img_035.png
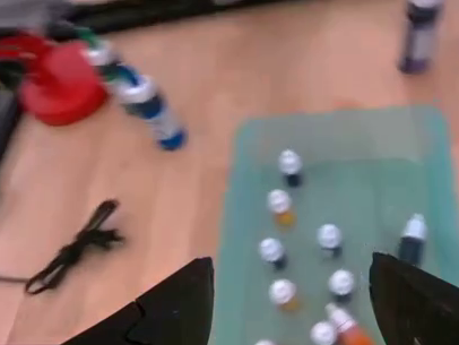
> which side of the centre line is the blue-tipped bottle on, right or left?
Right
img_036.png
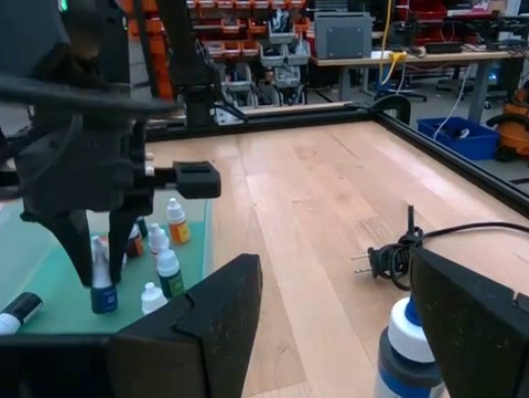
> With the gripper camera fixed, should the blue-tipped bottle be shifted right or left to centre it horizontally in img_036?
Right
